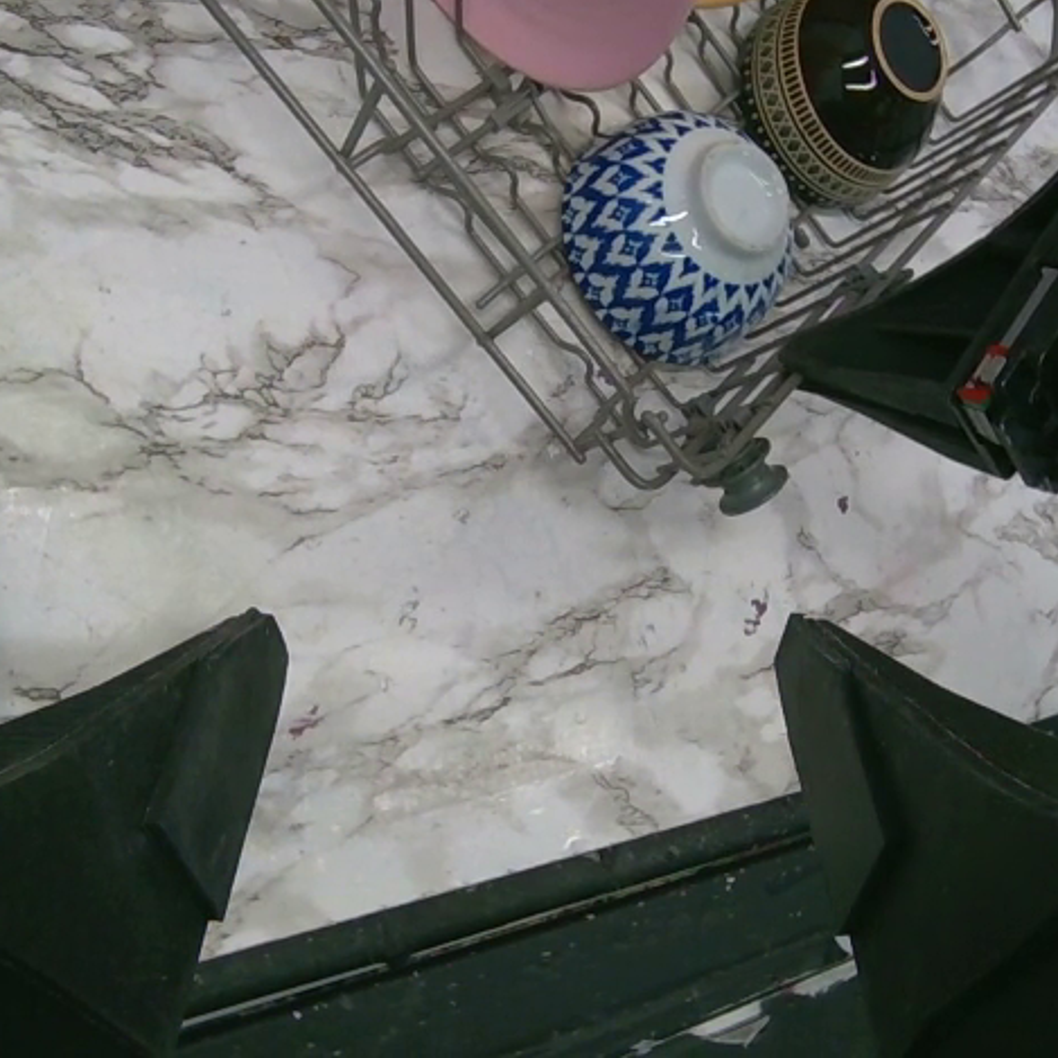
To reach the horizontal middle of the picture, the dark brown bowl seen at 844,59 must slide left.
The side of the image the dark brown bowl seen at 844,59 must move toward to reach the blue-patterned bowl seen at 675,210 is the left.
